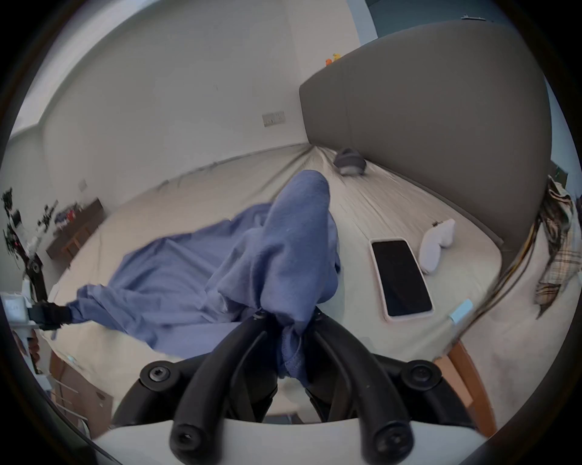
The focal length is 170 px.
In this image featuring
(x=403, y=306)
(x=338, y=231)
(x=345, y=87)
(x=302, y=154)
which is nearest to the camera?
(x=403, y=306)

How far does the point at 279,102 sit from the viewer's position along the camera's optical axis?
3.708 ft

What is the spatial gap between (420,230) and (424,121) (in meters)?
0.307

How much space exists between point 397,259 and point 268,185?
493 millimetres

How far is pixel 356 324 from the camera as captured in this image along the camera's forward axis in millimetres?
189

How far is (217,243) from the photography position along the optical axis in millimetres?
331

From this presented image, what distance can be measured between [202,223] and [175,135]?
3.915 feet

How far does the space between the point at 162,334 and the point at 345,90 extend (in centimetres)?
95.4

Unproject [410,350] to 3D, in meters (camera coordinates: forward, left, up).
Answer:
(0.141, -0.144, -0.142)

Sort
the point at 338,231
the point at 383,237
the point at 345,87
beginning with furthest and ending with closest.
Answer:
1. the point at 345,87
2. the point at 338,231
3. the point at 383,237

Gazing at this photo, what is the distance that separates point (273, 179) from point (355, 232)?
1.397 feet

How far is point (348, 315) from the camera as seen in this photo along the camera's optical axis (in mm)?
201

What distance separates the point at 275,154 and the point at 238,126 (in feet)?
1.521

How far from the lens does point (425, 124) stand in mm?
304

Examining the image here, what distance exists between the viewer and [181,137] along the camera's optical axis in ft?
3.567

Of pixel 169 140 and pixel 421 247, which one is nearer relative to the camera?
pixel 421 247

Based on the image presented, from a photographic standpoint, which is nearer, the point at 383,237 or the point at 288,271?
the point at 288,271

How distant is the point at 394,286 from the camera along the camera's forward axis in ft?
0.692

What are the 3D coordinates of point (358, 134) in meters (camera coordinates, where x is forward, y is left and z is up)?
(0.627, -0.290, 0.424)

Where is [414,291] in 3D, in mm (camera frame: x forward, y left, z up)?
(194, -176, -84)

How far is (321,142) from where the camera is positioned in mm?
1050

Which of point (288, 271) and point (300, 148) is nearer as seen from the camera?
point (288, 271)

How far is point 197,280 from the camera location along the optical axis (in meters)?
0.254
